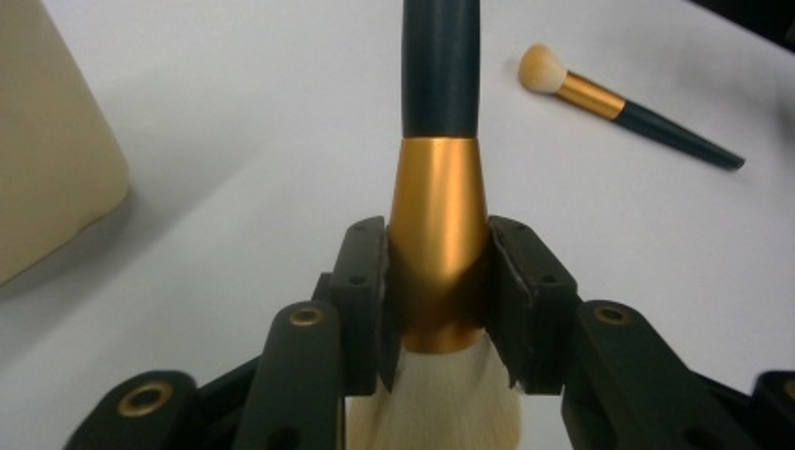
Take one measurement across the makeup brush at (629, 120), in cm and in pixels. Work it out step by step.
Physical size: about 14.4 cm
Edges: (521, 59), (694, 157)
Apparent size = sqrt((694 - 521)^2 + (157 - 59)^2) = 199 px
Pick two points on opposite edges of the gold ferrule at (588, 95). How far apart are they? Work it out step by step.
Physical size: about 4.5 cm
Edges: (562, 82), (619, 111)
Apparent size = sqrt((619 - 562)^2 + (111 - 82)^2) = 64 px
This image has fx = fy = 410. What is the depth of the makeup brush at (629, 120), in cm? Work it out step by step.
Depth = focal length * physical size / apparent size = 410 * 14.4 / 199 = 29.7 cm
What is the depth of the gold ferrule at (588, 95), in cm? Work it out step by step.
Depth = focal length * physical size / apparent size = 410 * 4.5 / 64 = 28.8 cm
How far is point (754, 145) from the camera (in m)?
0.319
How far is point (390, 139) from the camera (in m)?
0.239
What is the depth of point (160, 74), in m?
0.228
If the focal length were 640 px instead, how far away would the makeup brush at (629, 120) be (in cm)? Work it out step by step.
Depth = focal length * physical size / apparent size = 640 * 14.4 / 199 = 46.3 cm
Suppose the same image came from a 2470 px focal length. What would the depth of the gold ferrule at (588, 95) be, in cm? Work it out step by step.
Depth = focal length * physical size / apparent size = 2470 * 4.5 / 64 = 173.7 cm
